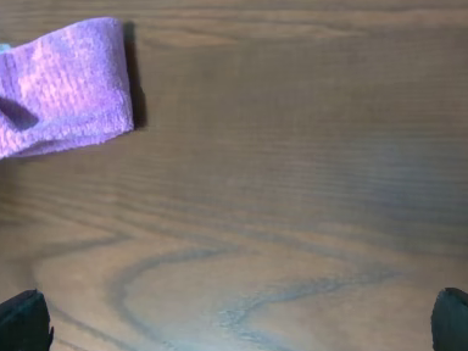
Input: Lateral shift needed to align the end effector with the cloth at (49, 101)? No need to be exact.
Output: Left 167 mm
